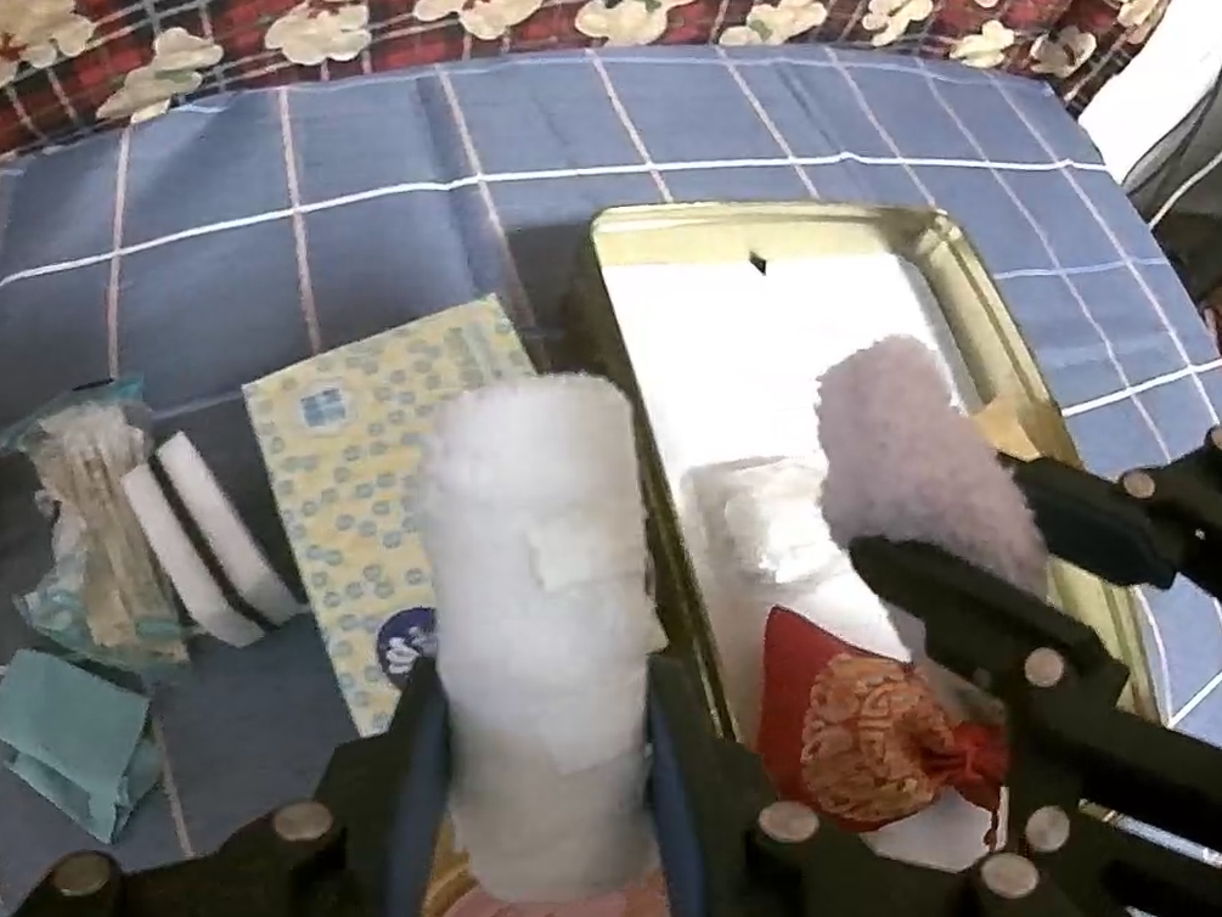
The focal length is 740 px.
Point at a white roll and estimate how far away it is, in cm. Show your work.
Position in the image: (530, 500)
Edges: (439, 651), (658, 626)
Size in the image = √((658 - 439)² + (651 - 626)²) = 220 px
Physical size ≈ 3.3 cm
Distance from the camera = focal length · physical size / size in the image = 740 · 3.3 / 220 = 11.1 cm
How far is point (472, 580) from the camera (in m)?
0.105
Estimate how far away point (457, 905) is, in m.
0.177
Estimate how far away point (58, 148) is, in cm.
31.2
